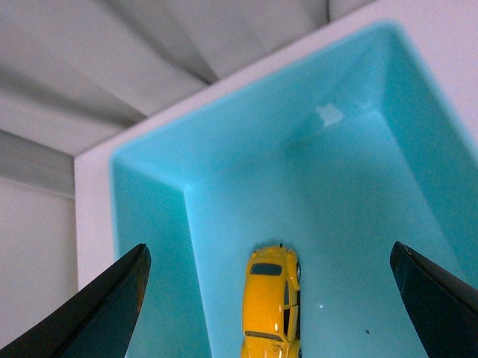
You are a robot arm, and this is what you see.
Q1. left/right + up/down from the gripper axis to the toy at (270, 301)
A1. Go 0.016 m right and 0.127 m down.

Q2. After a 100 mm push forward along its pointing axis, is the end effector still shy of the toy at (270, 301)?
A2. nope

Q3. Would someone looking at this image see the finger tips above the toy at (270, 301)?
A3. Yep.

